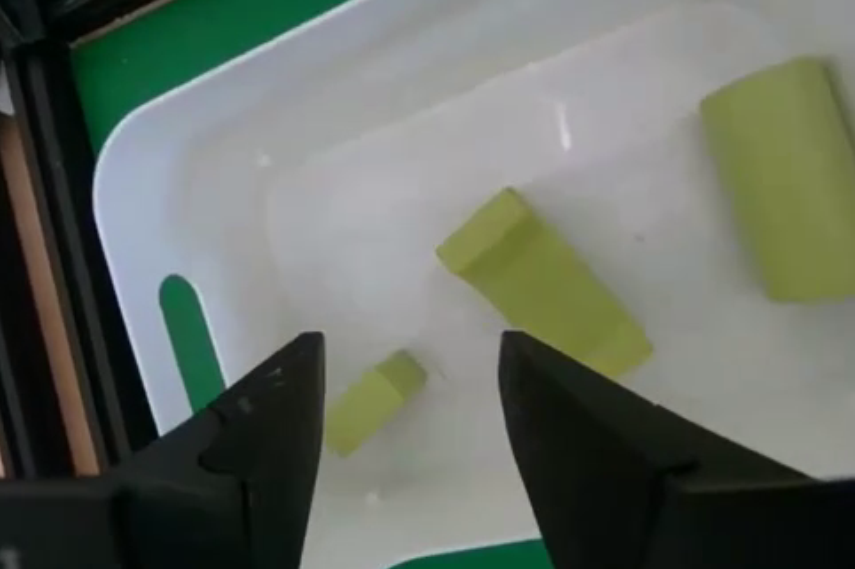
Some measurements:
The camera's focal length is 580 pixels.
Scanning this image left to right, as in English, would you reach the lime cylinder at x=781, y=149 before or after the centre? After.
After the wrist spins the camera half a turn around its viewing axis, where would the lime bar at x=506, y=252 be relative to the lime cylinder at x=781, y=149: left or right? Right.
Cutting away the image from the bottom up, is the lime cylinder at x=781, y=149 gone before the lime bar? No.
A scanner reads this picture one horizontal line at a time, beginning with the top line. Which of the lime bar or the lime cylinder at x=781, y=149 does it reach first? The lime cylinder.
